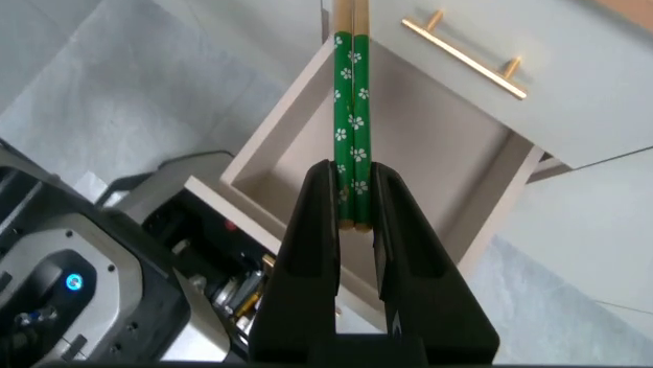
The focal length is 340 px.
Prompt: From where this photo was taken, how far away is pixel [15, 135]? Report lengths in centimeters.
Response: 110.6 centimeters

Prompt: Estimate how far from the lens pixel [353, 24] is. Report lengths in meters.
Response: 0.152 meters

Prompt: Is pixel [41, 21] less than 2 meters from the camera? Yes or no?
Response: yes

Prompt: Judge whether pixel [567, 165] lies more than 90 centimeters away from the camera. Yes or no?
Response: no

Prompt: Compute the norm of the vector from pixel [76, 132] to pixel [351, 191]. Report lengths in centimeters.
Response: 126.1 centimeters

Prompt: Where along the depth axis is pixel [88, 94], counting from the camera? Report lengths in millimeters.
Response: 1088 millimeters

